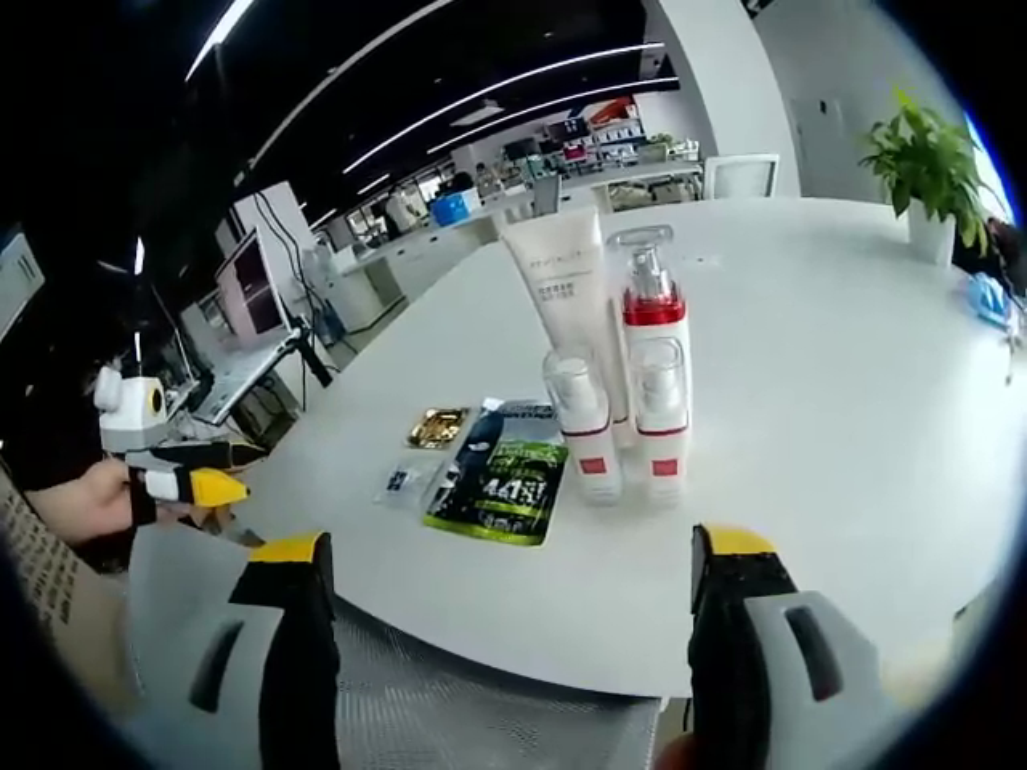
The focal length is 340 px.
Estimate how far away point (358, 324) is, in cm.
343.5
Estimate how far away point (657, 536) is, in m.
0.19
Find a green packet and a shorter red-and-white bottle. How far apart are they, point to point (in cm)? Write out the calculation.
Green packet: pixel (498, 493), depth: about 26.9 cm
Shorter red-and-white bottle: pixel (575, 389), depth: about 16.9 cm
Gap across the image: about 9.8 cm
Depth gap = 26.9 - 16.9 = 10.0 cm
Distance = sqrt(gap across the image^2 + depth gap^2) = sqrt(9.8^2 + 10.0^2) = 14.0 cm
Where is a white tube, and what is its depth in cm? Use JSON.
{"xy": [557, 249], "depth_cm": 18.5}
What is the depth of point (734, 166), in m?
0.78
